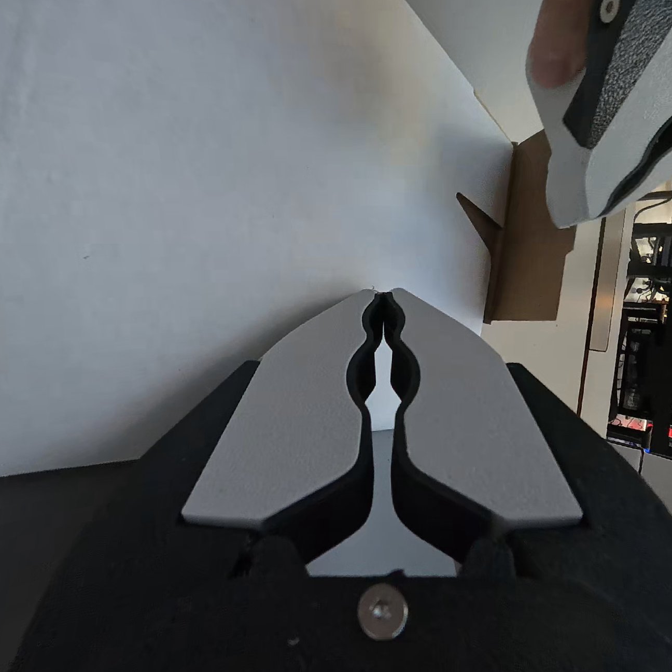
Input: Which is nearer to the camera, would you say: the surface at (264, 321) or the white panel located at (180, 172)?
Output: The white panel located at (180, 172).
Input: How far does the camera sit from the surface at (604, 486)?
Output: 6.5 cm.
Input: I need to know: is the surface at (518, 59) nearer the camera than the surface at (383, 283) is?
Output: No.
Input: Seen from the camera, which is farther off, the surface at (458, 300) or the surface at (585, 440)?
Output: The surface at (458, 300).
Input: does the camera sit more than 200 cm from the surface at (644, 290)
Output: Yes.
